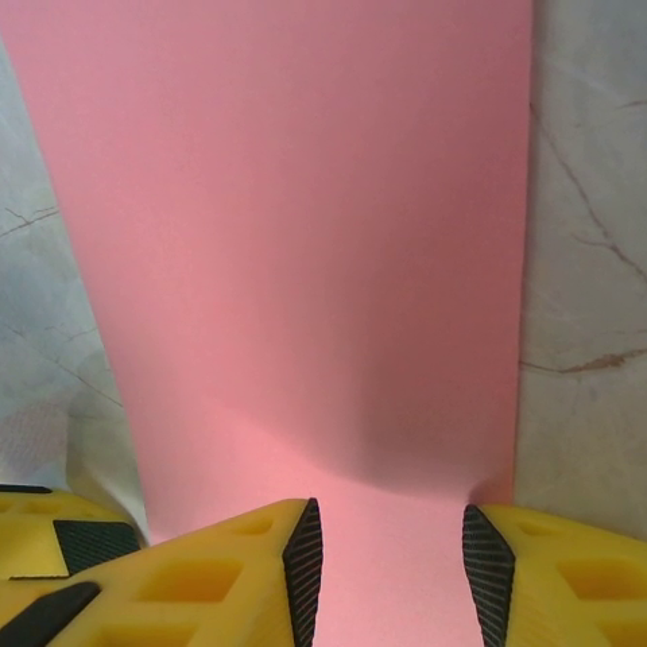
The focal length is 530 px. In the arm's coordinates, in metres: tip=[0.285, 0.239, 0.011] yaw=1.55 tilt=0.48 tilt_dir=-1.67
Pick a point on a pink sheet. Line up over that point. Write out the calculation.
Pink sheet: pixel (290, 175)
Going straight down, the gripper lands at: (410, 507)
Gap right in the image ≈ -0.020 m
Gap up in the image ≈ 0.058 m
Image right, in the arm's axes = (cos(yaw), sin(yaw)) = (cos(1.55), sin(1.55)) = (0.021, 1.000)
Image up, in the arm's axes = (-sin(yaw), cos(yaw)) = (-1.000, 0.021)
Move = gap right * image right + gap up * image up = -0.020 * (0.021, 1.000) + 0.058 * (-1.000, 0.021) = (-0.058, -0.019) m
New position = tip + move = (0.285, 0.239) + (-0.058, -0.019) = (0.227, 0.220) m
Distance to move = sqrt((-0.058)^2 + (-0.019)^2) = 0.061 m
Already lined up (within 0.02 m)? 0.061 >= 0.02, so no
